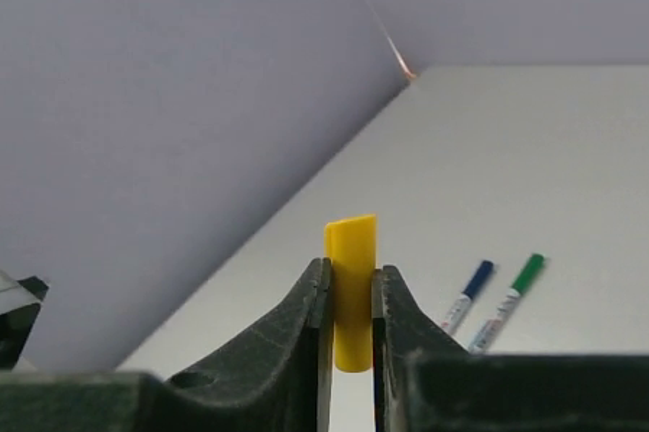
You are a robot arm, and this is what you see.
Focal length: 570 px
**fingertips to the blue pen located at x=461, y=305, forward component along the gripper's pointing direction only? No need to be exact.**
173 mm.

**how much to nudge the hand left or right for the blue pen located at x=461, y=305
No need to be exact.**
74 mm right.

